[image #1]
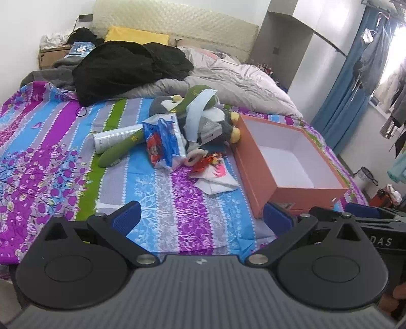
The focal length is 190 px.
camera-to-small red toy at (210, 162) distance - 54.9 cm
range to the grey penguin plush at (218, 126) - 57.5 cm
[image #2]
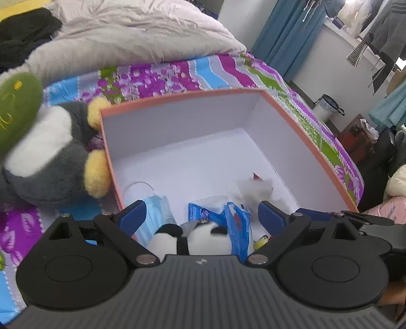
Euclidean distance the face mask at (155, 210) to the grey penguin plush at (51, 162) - 16.0 cm
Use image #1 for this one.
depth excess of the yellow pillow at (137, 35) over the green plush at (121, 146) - 100.8 cm
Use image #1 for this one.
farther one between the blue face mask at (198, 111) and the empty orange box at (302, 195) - the blue face mask
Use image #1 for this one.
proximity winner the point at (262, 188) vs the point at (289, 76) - the point at (262, 188)
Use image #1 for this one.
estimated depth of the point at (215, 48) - 186.1 cm
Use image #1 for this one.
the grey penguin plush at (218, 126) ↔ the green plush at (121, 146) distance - 29.0 cm
